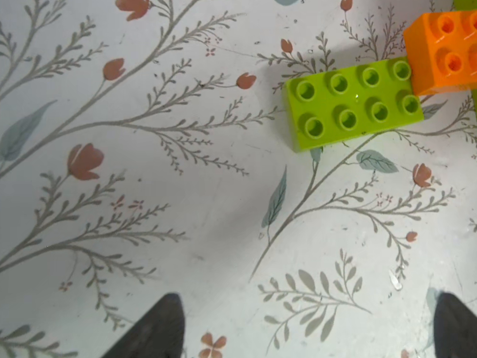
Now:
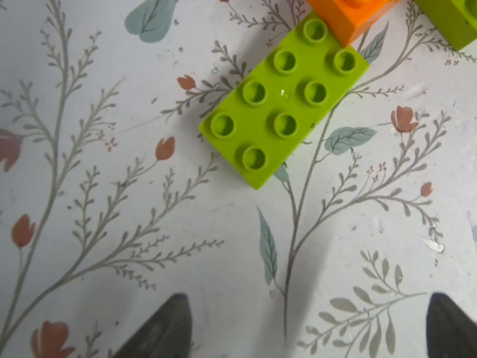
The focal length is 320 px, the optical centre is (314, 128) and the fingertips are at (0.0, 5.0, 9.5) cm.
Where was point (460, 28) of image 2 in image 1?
out of view
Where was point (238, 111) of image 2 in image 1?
[320, 88]
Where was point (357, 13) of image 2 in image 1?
[441, 77]
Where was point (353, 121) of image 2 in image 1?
[385, 152]
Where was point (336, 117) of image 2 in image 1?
[376, 141]
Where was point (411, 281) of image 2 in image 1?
[364, 296]
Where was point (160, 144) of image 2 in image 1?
[244, 75]
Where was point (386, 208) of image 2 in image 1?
[376, 230]
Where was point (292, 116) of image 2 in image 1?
[355, 116]
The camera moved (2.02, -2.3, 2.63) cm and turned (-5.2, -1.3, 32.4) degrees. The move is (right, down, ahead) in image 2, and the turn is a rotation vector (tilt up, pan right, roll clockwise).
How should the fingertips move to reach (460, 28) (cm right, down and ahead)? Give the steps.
Same point in image 1: out of view, so can't triangulate
Depth ≈ 13.8 cm
Right of the camera ≈ 6.3 cm
Down from the camera ≈ -4.0 cm
From the fingertips = (right, down, depth) − fingertips = (6.3, -4.0, 13.8) − (0.0, 5.0, 9.5) = (6.3, -9.0, 4.3) cm
Between the fingers? no
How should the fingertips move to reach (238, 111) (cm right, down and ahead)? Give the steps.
Same point in image 1: (320, 88)
Lens distortion: small
With the camera's turn undone = (320, 88) rotated by (5.2, 1.3, -32.4) degrees = (296, 61)
Shift in x = 296 − 238 = 58 px
Pixels from centre = 296 − 314 = -18 px
Depth = (focal length × move right − pixels from centre × move ahead) / shift = (320 × 2.02 − (-18) × 2.63) / 58 = (646.4 − (-47.34)) / 58 = 693.74 / 58 = 12.0 cm
Right of the camera = (x − centre x) × depth / focal length = (238 − 314) × 12.0 / 320 = -2.9 cm
Down from the camera = (y − centre y) × depth / focal length = (111 − 128) × 12.0 / 320 = -0.6 cm
From the fingertips = (right, down, depth) − fingertips = (-2.9, -0.6, 12.0) − (0.0, 5.0, 9.5) = (-2.9, -5.6, 2.5) cm
Between the fingers? no
